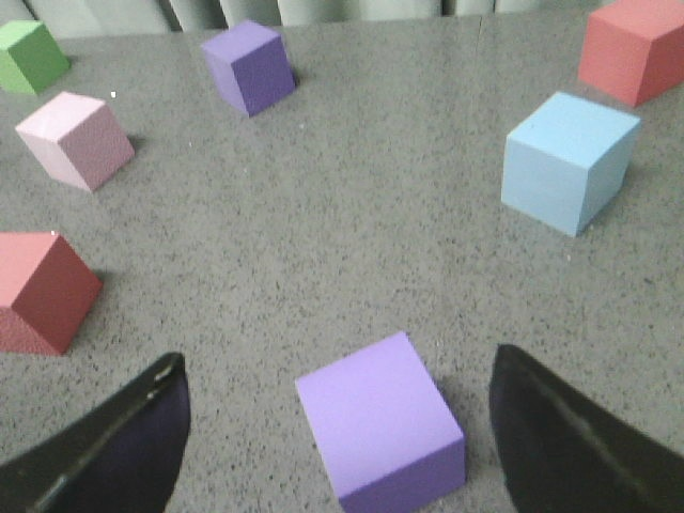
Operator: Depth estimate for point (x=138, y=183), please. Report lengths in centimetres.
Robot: 49.1 centimetres, roughly.
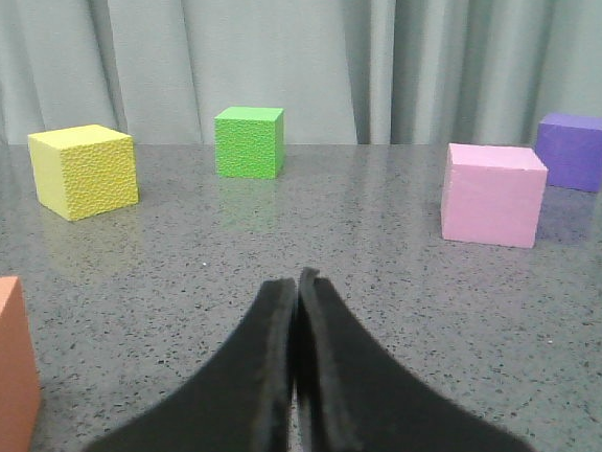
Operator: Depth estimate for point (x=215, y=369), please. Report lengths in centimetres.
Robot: 7.9 centimetres, roughly.
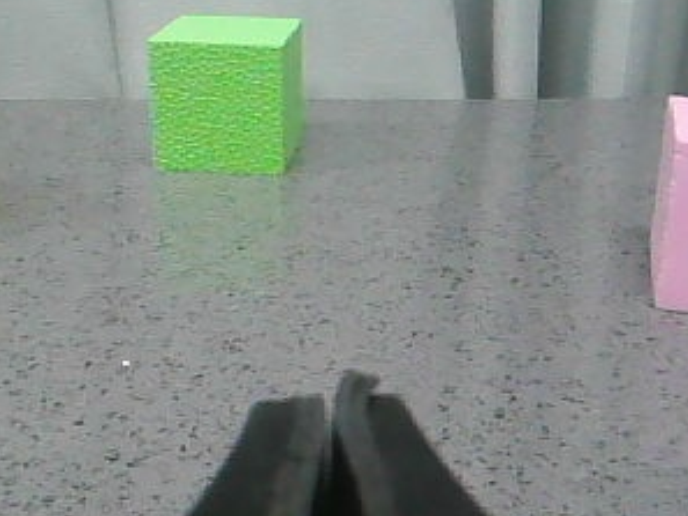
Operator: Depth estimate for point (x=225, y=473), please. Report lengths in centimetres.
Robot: 10.2 centimetres, roughly.
